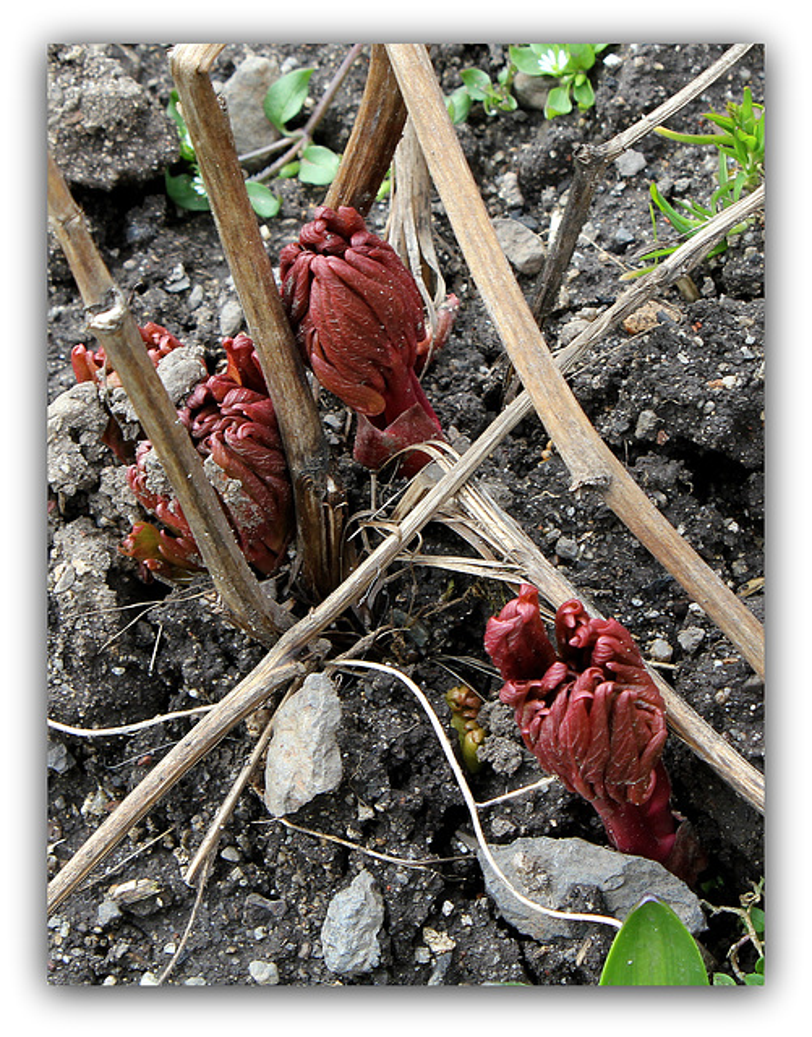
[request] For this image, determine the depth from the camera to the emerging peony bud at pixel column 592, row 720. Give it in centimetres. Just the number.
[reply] 29.2
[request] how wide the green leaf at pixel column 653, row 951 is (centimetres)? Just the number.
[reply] 1.8
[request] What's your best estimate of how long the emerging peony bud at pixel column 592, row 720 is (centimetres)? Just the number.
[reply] 6.3
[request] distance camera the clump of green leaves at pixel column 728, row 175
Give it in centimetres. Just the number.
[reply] 39.0
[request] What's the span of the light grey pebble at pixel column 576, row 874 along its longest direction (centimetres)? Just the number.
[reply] 4.5
